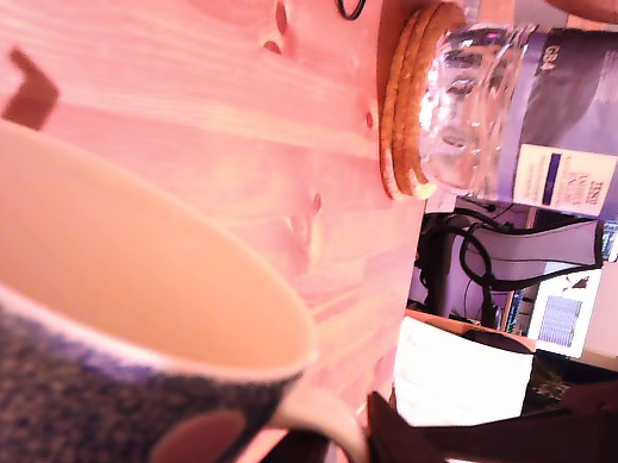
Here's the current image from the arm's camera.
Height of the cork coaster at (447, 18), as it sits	1.3 inches.
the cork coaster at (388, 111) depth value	18.7 inches.
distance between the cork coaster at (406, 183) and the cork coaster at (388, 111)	3.0 inches.
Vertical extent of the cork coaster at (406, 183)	1.0 inches.
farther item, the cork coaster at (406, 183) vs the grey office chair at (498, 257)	The grey office chair.
